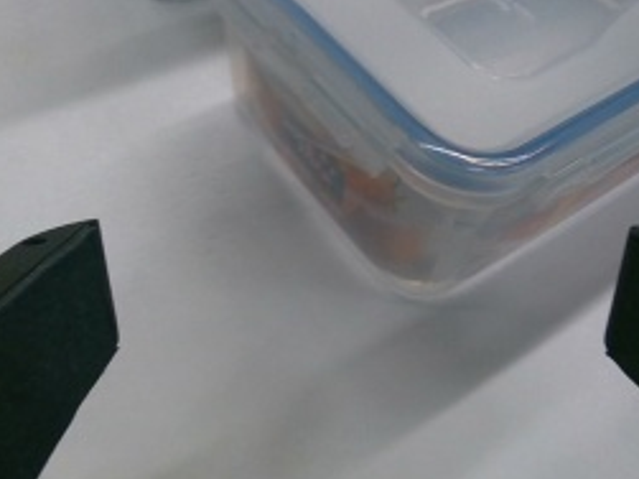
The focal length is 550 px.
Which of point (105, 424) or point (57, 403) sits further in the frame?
point (105, 424)

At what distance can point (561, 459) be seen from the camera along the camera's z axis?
0.145 m

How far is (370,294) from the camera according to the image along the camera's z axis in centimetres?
17.0

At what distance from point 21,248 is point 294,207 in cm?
10.9

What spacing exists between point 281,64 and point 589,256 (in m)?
0.118

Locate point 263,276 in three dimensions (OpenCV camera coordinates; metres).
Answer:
(-0.017, 0.011, 0.171)

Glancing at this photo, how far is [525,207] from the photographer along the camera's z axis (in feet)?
0.435

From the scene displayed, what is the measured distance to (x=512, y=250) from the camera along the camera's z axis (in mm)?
180

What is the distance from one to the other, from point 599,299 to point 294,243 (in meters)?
0.099

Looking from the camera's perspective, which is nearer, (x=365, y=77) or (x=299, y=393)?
(x=365, y=77)

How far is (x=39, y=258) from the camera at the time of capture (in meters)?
0.080

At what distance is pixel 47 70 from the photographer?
0.216 m

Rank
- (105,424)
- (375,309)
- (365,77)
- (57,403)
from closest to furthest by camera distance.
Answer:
(57,403)
(365,77)
(105,424)
(375,309)

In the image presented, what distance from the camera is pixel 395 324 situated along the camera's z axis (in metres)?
0.164

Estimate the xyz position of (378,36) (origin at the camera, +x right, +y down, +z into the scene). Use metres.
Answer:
(0.014, -0.047, 0.129)

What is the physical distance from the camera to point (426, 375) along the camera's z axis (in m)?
0.156

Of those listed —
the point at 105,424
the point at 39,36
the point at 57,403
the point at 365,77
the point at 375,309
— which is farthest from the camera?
the point at 39,36

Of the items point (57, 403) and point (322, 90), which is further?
point (322, 90)

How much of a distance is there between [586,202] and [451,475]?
107mm

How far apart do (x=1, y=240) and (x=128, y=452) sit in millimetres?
81

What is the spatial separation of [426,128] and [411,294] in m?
0.068

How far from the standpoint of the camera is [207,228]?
0.589 ft

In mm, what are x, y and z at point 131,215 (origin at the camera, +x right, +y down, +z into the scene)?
(-61, -8, 181)
